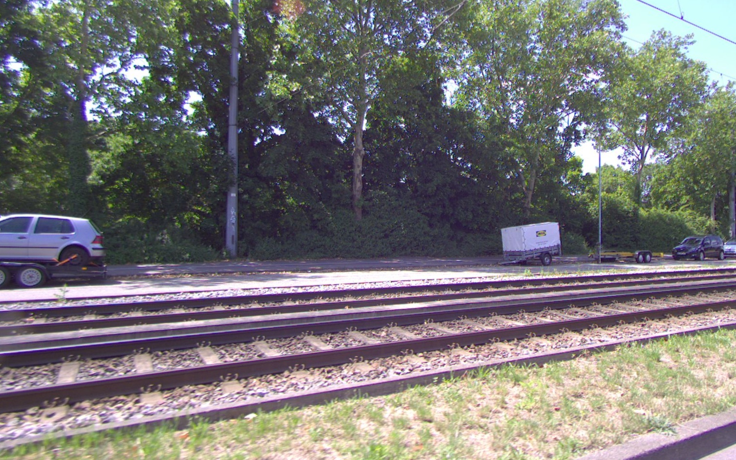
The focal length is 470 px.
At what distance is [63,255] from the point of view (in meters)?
13.4

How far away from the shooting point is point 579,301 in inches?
363

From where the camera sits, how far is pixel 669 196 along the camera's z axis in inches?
1853

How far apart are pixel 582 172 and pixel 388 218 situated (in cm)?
2142

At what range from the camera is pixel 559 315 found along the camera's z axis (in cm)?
799

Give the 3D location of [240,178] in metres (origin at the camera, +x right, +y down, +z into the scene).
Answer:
(-6.13, -2.38, 23.28)

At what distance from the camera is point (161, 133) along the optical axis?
758 inches

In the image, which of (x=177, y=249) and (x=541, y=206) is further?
(x=541, y=206)

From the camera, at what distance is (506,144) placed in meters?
25.2

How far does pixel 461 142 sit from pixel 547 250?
34.5 feet

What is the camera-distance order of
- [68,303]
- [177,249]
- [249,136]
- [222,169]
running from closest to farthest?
[68,303] → [177,249] → [222,169] → [249,136]

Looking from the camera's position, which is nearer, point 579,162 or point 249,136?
point 249,136

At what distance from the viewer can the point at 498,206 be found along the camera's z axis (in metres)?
29.2

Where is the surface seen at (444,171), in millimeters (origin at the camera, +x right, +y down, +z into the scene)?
(4277, -3116, 26080)

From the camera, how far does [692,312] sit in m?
7.97

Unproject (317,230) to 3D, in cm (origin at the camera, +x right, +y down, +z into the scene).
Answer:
(-243, 4, 2325)

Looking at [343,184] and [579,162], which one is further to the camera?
[579,162]

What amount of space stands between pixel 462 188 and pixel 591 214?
496 inches

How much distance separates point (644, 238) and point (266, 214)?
1116 inches

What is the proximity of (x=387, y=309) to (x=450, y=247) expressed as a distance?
1912 cm

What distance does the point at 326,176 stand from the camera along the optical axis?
2509 centimetres

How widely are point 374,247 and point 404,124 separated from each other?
8297mm

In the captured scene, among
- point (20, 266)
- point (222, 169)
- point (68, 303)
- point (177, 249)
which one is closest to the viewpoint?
point (68, 303)
